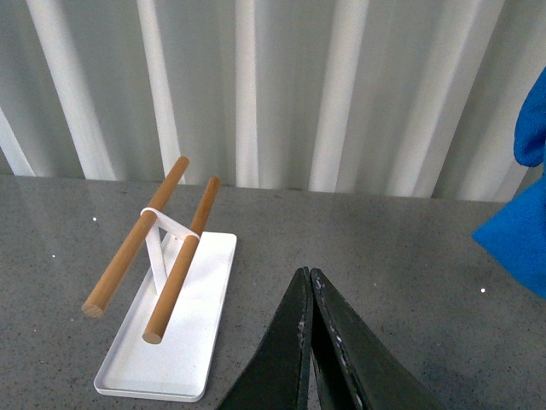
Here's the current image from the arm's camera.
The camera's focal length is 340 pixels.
The camera's distance to the point at x=36, y=79 comes out to 594 mm.
The camera's distance to the point at x=303, y=149 comes out to 655 mm.
By my estimate, the point at x=268, y=37 is 509 mm from the camera.
The difference in camera distance, the point at x=385, y=92 minus the point at x=173, y=306, is 294 mm.
The depth at the point at x=300, y=228 is 569 mm.
